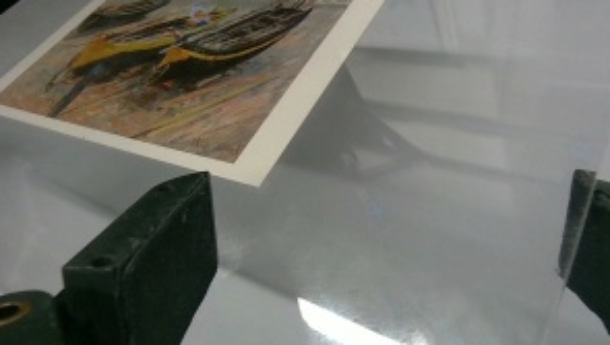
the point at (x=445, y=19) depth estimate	8.9 in.
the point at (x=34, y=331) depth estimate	2.4 in.
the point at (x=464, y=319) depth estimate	5.4 in.
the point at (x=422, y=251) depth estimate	6.1 in.
